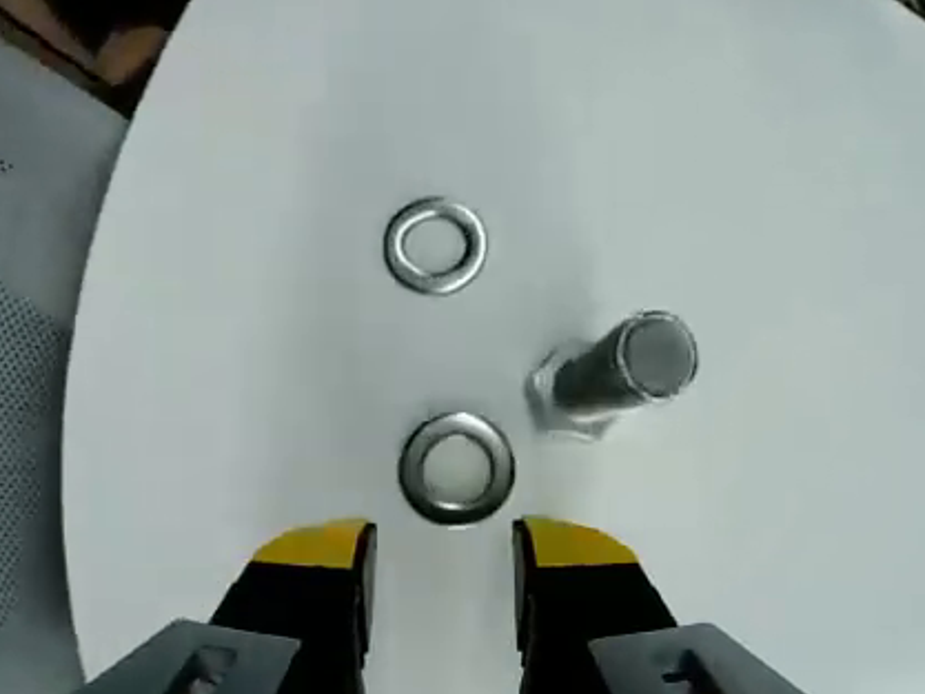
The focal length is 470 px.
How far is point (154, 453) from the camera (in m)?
0.147
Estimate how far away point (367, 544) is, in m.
0.092
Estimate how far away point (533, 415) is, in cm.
14.6
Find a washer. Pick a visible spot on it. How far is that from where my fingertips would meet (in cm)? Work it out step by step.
Where the fingertips would meet: at (466, 504), depth ≈ 12.8 cm
Washer: at (451, 513), depth ≈ 13.7 cm
Forward = object depth − fingertip depth = 13.7 − 12.8 = 0.9 cm
Right of the fingertips ≈ -0.4 cm
Down from the fingertips ≈ 0.7 cm
Distance = √(forward² + right² + down²) = √(0.9² + (-0.4)² + 0.7²) = 1.2 cm
